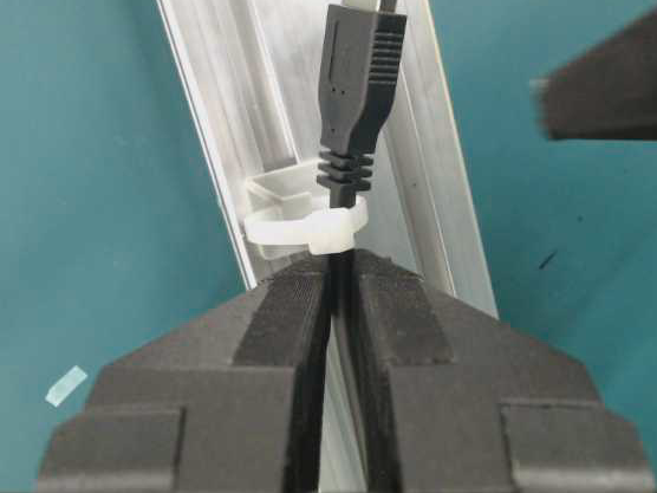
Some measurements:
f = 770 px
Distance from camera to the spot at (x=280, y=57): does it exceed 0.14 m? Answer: yes
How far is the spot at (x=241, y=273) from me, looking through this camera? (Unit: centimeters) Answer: Maybe 20.8 cm.
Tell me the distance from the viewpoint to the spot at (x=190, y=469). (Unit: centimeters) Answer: 7.8 cm, roughly.
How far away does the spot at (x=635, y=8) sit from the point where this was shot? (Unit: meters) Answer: Roughly 0.217 m from the viewpoint.
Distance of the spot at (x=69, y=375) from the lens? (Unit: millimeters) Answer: Approximately 204 mm.
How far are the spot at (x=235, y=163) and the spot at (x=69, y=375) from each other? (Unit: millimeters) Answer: ~75 mm
